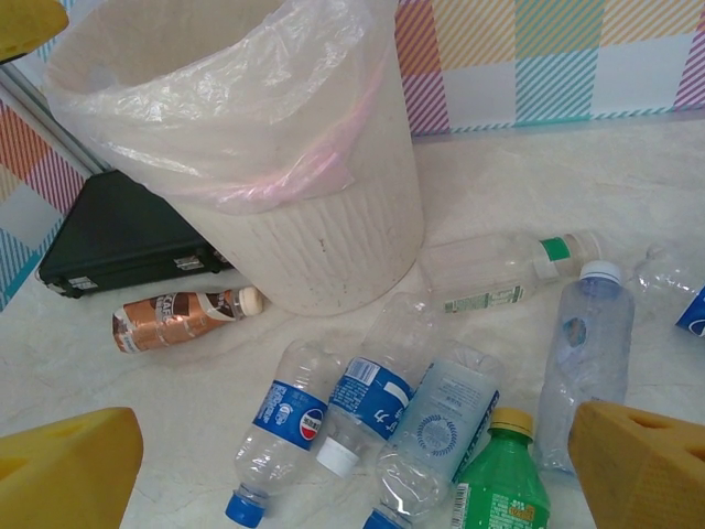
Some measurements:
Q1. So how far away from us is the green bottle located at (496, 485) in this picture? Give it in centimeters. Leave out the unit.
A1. 28.5

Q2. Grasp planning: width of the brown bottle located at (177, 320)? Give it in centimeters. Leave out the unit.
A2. 5.3

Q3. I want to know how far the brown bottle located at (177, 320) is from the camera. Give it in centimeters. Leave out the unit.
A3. 47.1

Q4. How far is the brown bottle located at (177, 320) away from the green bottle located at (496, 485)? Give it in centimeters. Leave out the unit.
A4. 35.0

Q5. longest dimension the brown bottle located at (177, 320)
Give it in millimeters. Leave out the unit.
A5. 171

